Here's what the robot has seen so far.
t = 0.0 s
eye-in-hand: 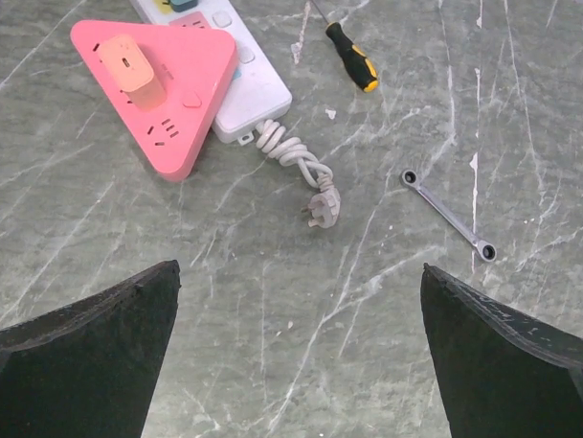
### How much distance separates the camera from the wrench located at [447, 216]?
It's roughly 44.1 centimeters from the lens.

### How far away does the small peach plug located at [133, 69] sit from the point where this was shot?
30.7 centimeters from the camera.

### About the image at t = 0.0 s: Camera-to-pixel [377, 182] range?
Approximately 43.4 centimeters.

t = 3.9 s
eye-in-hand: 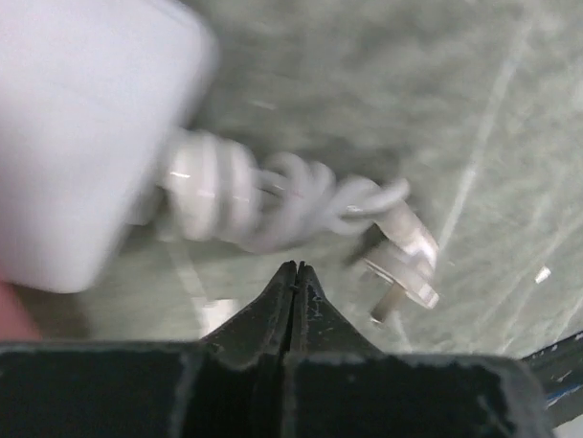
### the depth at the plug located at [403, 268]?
Depth: 17.4 centimeters.

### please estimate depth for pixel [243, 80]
It's 12.5 centimeters away.

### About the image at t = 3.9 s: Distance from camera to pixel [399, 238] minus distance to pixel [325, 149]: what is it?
2.3 centimeters farther.

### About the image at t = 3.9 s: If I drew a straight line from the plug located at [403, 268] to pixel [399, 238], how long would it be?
1.6 centimeters

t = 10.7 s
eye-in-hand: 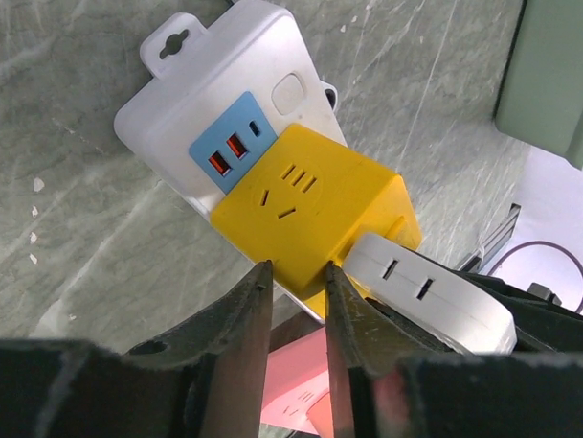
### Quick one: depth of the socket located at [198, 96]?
About 14.7 centimeters from the camera.

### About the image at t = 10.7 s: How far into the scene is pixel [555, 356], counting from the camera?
Maybe 3.3 centimeters.

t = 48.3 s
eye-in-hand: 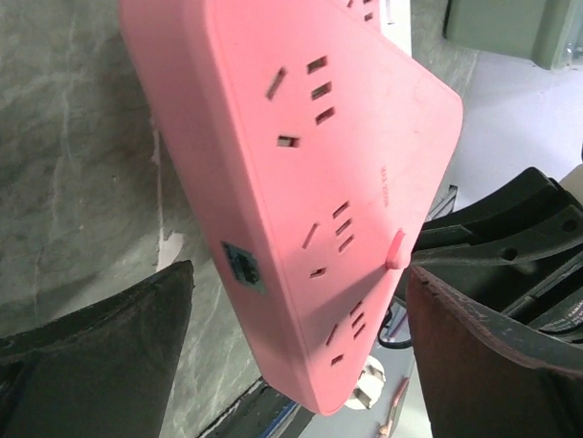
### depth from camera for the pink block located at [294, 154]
The depth is 9.3 centimeters.

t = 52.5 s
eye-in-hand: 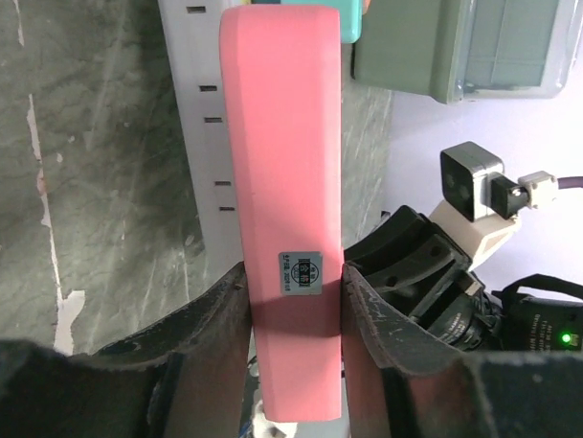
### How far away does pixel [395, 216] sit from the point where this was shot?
Roughly 28.4 centimeters from the viewpoint.

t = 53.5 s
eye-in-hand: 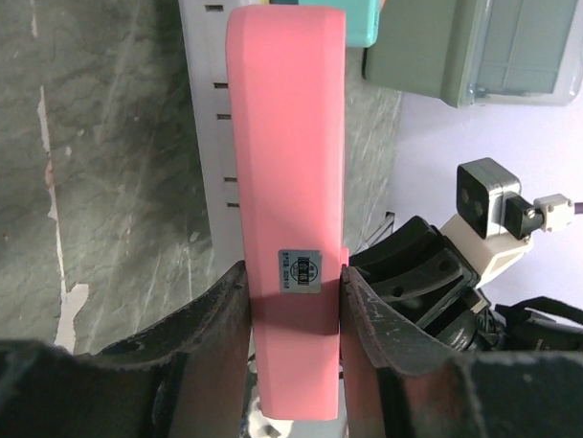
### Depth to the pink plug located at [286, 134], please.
About 11.6 centimeters.

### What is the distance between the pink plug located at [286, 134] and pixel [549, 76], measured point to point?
That's roughly 37.8 centimeters.

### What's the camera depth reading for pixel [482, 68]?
The camera is 39.3 centimeters from pixel [482, 68].

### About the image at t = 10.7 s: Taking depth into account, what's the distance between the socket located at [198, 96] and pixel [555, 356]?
Approximately 13.7 centimeters.

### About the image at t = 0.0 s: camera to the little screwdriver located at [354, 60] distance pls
About 43.4 centimeters from the camera.

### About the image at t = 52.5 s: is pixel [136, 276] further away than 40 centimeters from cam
No.

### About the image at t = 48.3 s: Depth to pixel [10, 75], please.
Maybe 11.4 centimeters.

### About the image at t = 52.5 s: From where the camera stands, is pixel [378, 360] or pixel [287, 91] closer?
The closer one is pixel [378, 360].

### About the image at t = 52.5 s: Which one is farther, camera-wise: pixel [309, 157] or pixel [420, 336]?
Pixel [309, 157] is more distant.

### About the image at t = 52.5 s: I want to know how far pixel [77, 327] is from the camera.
Depth: 19.1 centimeters.

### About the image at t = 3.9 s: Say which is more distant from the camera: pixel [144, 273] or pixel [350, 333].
That would be pixel [144, 273].

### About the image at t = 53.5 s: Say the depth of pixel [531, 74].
About 38.5 centimeters from the camera.

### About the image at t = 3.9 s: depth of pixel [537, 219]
19.5 centimeters from the camera.

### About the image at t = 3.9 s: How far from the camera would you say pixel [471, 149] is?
I'd estimate 16.2 centimeters.

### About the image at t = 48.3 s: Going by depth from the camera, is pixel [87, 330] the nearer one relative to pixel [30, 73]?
Yes.

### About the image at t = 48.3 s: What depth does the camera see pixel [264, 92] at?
8.1 centimeters or so.

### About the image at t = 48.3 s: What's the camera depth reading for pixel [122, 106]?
Close to 14.3 centimeters.

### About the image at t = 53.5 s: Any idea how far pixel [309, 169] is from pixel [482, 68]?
Roughly 35.4 centimeters.

